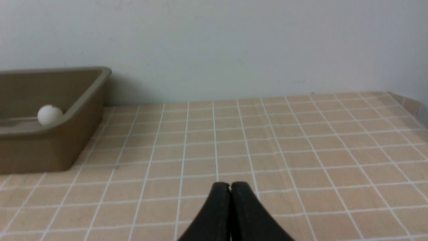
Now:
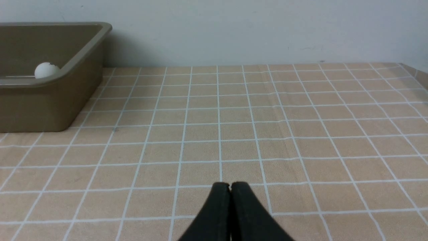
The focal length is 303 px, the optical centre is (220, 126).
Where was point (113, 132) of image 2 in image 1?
[114, 170]
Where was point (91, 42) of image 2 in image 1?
[93, 84]
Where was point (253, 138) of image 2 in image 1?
[250, 171]
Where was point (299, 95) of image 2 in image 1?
[292, 127]
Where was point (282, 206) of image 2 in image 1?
hidden
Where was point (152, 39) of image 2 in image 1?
[151, 78]
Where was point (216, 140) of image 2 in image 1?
[214, 174]
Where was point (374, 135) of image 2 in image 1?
[365, 163]
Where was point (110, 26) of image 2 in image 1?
[110, 70]
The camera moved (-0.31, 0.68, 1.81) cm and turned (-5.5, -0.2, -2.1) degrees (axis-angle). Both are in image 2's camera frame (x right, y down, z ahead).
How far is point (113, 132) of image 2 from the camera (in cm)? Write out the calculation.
Match in image 1: (114, 170)
Lens distortion: small
Corrected for the turn = (114, 170) rotated by (5.5, 0.2, 2.1) degrees = (115, 137)
Shift in y = 137 − 132 = 5 px, too small to triangulate
Estimated depth ≈ 41.0 cm
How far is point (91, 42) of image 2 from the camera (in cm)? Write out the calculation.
Match in image 1: (93, 84)
Lens distortion: small
Corrected for the turn = (93, 84) rotated by (5.5, 0.2, 2.1) degrees = (94, 49)
Shift in y = 49 − 42 = 7 px, too small to triangulate
Estimated depth ≈ 44.4 cm
